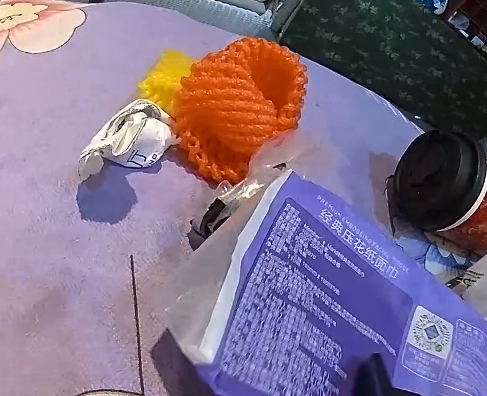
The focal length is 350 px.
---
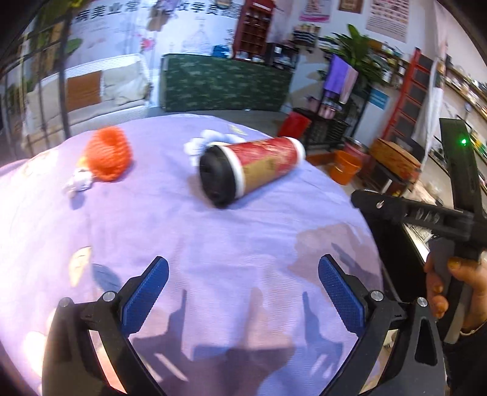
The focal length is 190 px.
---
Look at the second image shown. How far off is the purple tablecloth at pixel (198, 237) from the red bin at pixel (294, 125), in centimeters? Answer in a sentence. That's roughly 179.3 centimeters.
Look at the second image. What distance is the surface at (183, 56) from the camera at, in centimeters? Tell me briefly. Roughly 154.4 centimeters.
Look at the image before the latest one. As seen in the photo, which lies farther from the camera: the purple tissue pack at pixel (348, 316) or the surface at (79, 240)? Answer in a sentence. It would be the surface at (79, 240).
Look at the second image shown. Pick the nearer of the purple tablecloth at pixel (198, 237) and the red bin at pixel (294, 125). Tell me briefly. The purple tablecloth, I think.
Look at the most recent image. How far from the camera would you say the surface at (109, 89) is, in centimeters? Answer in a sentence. The camera is 107.0 centimeters from the surface at (109, 89).
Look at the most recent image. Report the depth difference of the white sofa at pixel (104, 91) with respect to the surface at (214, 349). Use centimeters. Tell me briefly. 95.3 centimeters behind.
